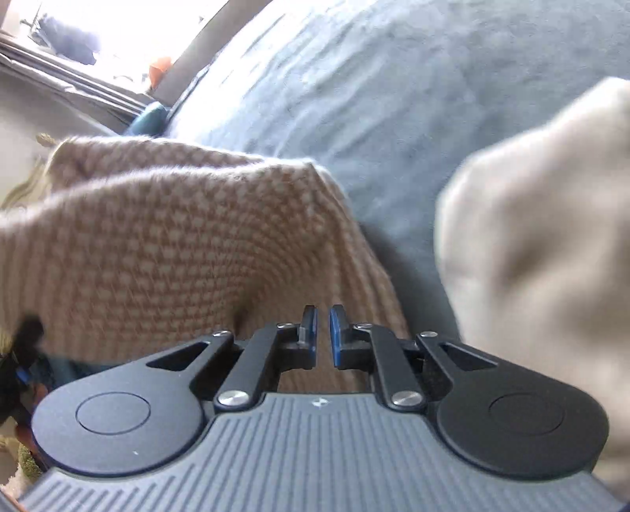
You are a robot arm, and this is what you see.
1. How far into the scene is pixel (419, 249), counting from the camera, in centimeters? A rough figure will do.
23 centimeters
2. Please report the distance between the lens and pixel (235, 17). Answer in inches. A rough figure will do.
55 inches
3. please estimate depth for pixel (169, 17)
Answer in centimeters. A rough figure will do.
162 centimeters
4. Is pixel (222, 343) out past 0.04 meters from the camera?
yes
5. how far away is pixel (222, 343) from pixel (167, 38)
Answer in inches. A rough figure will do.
106 inches
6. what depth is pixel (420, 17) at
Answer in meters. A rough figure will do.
0.32 meters
